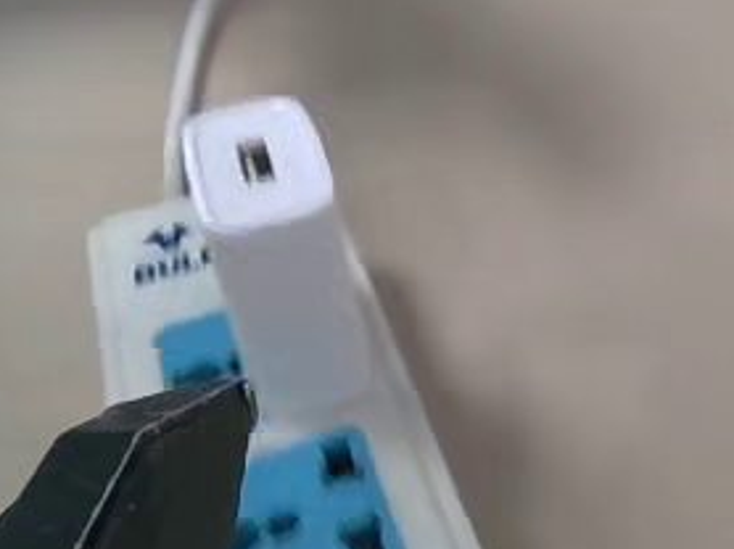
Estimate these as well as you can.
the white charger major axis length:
6.2 cm
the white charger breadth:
2.3 cm
